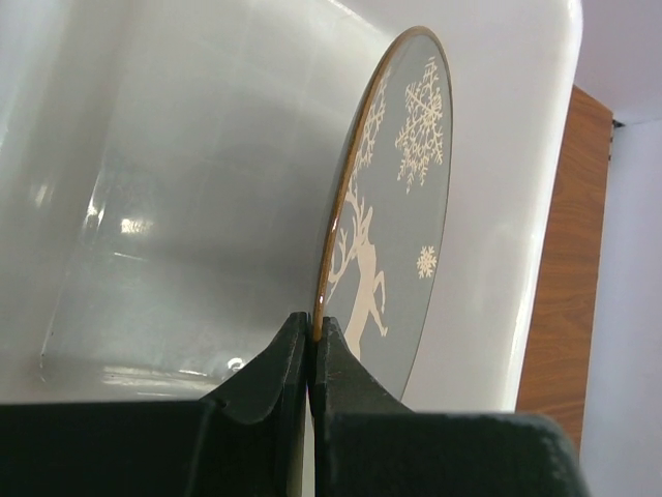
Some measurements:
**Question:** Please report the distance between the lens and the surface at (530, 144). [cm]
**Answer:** 29.1 centimeters.

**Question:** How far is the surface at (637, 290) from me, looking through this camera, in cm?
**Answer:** 61.1 centimeters.

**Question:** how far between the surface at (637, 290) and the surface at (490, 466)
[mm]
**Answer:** 735 millimeters.

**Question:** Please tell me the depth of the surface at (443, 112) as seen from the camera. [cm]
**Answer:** 22.6 centimeters.

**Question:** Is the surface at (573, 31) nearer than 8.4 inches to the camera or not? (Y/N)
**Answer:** N.

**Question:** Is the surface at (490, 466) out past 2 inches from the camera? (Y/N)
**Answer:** N.

